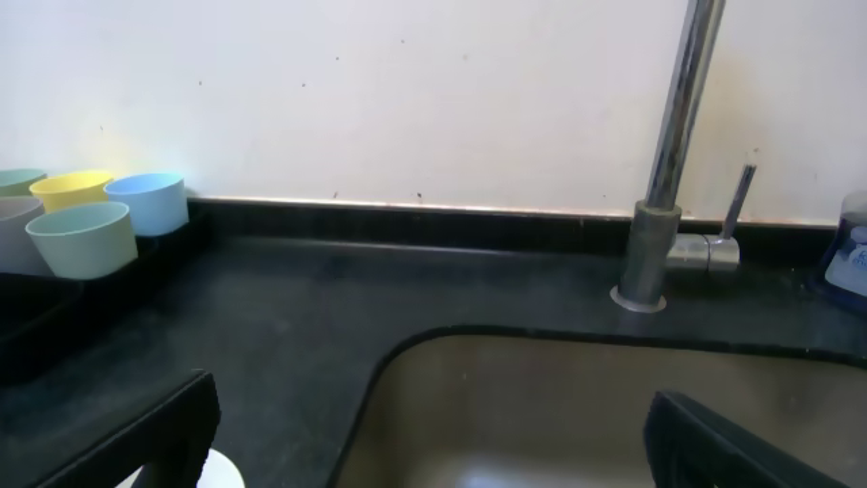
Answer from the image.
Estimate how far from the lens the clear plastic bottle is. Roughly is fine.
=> 41 cm
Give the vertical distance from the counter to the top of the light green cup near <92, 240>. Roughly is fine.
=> 9 cm
